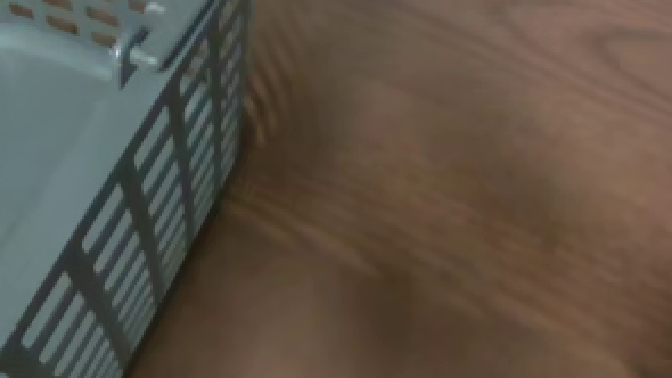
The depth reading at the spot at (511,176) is 52.6 centimetres.
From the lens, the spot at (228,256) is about 49.1 centimetres away.
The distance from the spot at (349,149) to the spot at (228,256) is 11.4 centimetres.
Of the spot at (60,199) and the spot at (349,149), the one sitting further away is the spot at (349,149).
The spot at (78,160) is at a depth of 21.4 centimetres.
